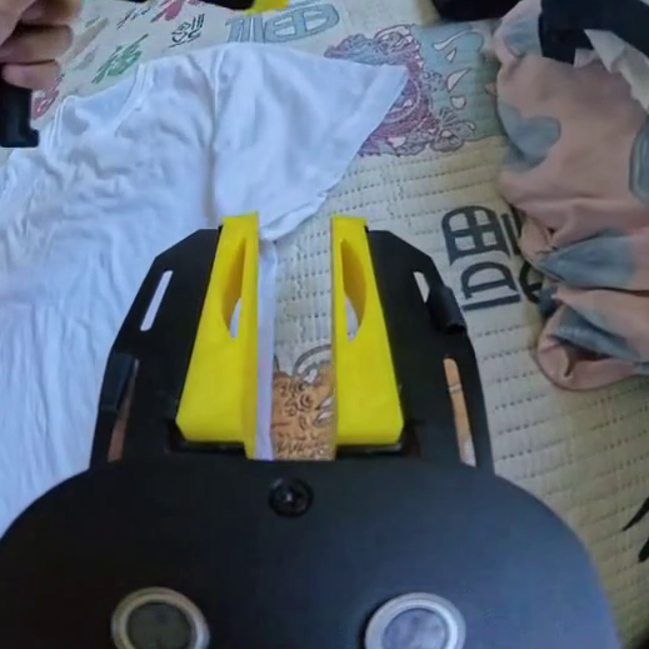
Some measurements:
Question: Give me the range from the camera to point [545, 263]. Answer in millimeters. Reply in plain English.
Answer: Point [545, 263] lies at roughly 156 millimeters from the camera.

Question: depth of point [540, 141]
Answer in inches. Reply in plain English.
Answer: The distance from the camera to point [540, 141] is 5.9 inches.

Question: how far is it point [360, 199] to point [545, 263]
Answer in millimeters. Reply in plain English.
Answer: distance from point [360, 199] to point [545, 263] is roughly 110 millimeters

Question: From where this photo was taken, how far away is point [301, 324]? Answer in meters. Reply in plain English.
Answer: Point [301, 324] is at a depth of 0.193 meters.

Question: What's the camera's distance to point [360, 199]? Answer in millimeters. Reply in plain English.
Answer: The estimated depth of point [360, 199] from the camera is 199 millimeters.

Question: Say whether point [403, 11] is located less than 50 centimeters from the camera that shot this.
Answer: Yes.

